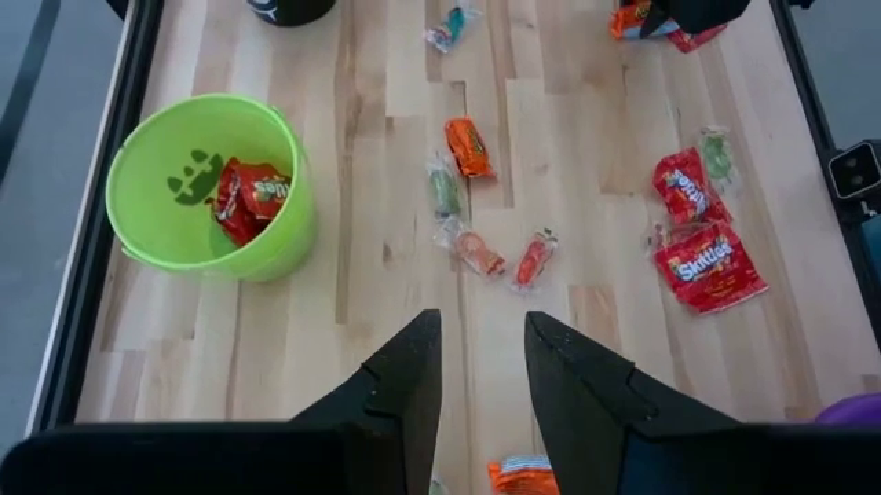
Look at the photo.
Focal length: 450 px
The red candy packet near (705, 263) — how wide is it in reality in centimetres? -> 8.1
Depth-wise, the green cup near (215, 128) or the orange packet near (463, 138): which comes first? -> green cup
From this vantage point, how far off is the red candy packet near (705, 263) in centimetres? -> 41.3
